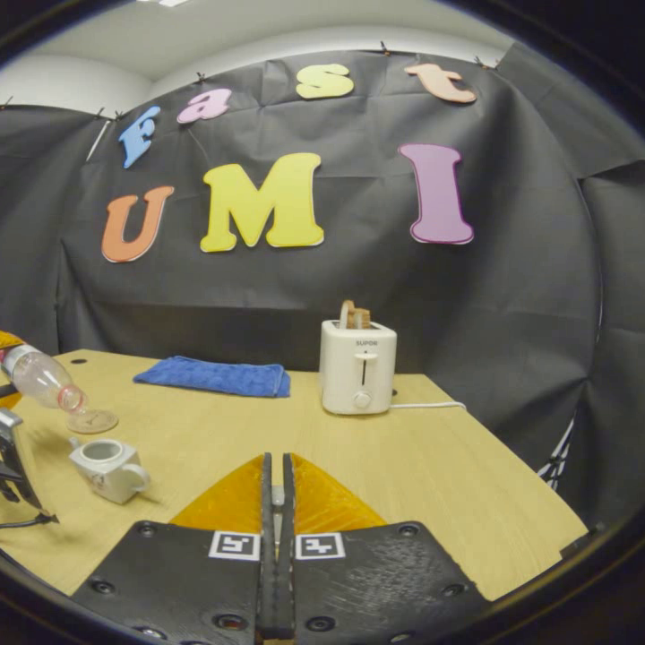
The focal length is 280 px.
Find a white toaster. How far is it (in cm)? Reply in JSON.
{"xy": [356, 350], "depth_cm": 45.1}
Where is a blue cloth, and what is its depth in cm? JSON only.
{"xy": [185, 373], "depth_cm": 63.4}
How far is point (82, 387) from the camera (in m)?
0.529
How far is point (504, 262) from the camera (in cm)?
49.6
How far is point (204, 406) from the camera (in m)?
0.508
